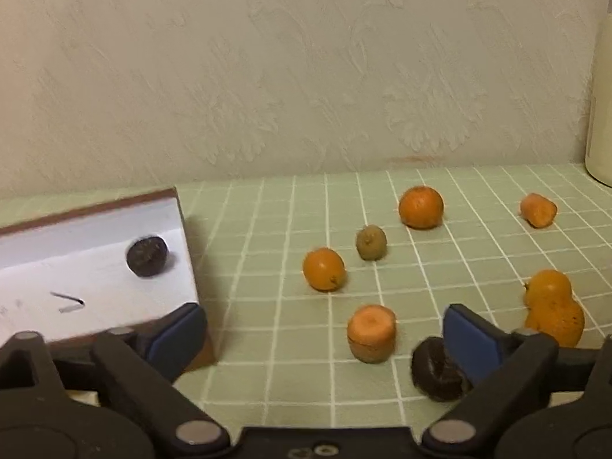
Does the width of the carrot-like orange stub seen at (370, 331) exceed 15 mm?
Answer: yes
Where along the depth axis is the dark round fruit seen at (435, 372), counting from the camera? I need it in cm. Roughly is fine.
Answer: 22 cm.
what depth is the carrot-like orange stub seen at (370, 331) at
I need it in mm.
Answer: Estimated at 243 mm.
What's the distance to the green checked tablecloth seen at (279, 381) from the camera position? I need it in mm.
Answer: About 242 mm.
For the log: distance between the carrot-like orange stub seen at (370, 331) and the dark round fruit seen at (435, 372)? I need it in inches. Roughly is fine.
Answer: Close to 2 in.
